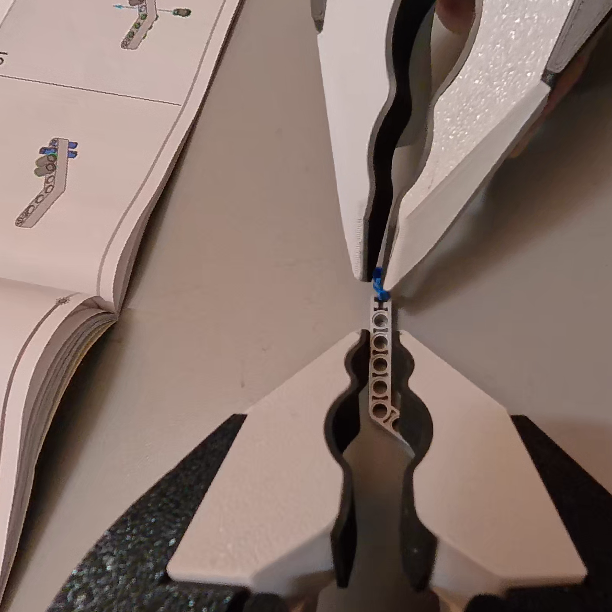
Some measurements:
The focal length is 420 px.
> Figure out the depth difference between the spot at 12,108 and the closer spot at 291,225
0.045 metres.
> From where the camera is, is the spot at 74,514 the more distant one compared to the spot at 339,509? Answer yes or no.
Yes.
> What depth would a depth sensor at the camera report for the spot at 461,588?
0.057 metres.
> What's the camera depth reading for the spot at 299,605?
0.066 metres.
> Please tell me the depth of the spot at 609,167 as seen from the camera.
0.164 metres.
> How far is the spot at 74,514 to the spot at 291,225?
0.128 metres.
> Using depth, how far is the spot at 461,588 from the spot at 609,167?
0.177 metres.
